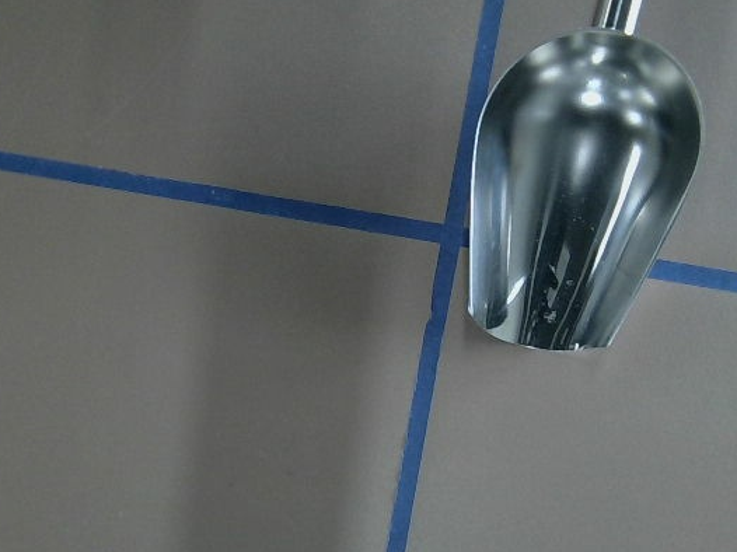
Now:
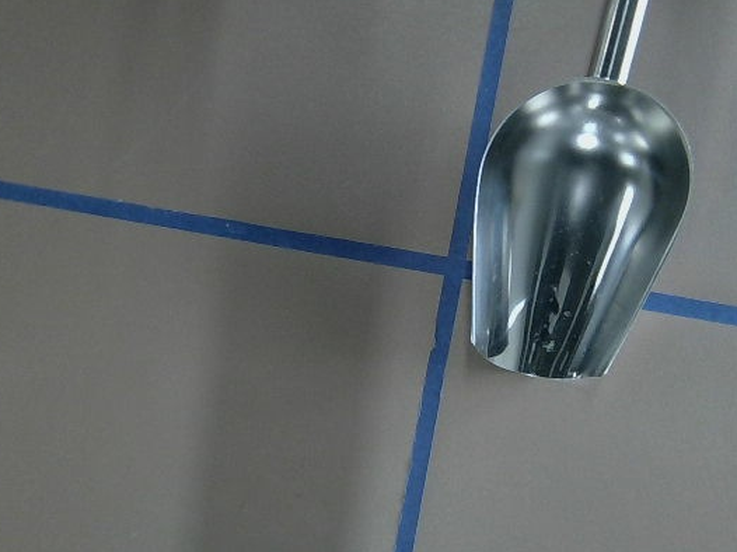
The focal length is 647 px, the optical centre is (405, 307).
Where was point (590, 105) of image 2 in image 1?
[594, 60]
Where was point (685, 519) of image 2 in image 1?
[692, 495]
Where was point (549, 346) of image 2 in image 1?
[551, 317]
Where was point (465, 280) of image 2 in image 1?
[463, 248]
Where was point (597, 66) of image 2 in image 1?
[602, 16]
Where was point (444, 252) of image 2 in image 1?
[440, 219]
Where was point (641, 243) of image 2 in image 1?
[648, 206]
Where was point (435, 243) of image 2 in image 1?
[430, 209]
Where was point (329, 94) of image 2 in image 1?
[318, 52]
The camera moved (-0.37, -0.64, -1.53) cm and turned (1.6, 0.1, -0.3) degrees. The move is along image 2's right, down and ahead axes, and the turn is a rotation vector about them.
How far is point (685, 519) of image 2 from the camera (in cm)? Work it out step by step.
Same point in image 1: (692, 495)
Lens distortion: small
Without the rotation = (692, 495) rotated by (-1.6, -0.1, 0.3) degrees = (692, 516)
Disparity in x = 692 − 685 = 7 px, too small to triangulate
Depth ≈ 34.8 cm
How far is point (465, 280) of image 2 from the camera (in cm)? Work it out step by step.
Same point in image 1: (463, 248)
Lens distortion: small
Without the rotation = (463, 248) rotated by (-1.6, -0.1, 0.3) degrees = (462, 266)
Disparity in y = 266 − 280 = -14 px
Pixels from centre = 266 − 307 = -41 px
Depth = (focal length × move down − pixels from centre × move ahead) / disparity = (647 × (-0.64) − (-41) × (-1.53)) / (-14) = (-414.08 − 62.73) / (-14) = -476.81 / (-14) = 34.1 cm
